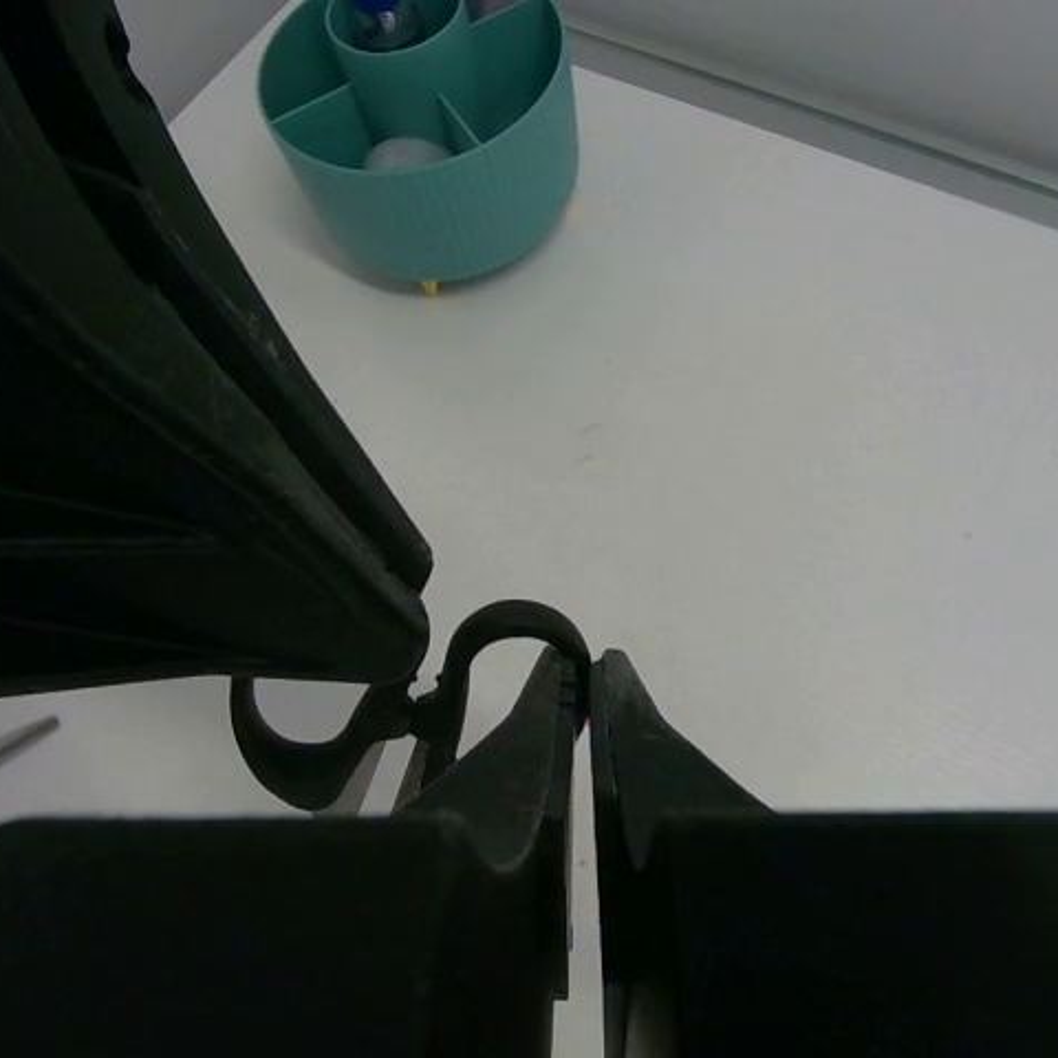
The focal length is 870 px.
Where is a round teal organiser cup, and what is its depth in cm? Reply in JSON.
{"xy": [483, 89], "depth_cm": 41.2}
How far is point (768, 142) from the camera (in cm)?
48.9
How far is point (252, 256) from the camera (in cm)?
48.6
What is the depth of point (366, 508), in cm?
12.6
